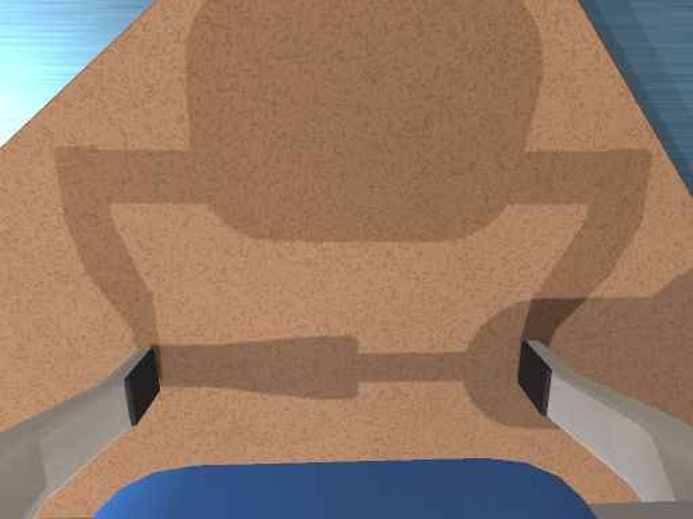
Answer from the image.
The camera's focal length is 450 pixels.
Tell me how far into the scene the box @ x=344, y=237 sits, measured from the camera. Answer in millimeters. It's roughly 129 millimetres from the lens.
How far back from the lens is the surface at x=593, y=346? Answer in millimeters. The depth is 138 millimetres.
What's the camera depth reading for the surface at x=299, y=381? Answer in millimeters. About 140 millimetres.
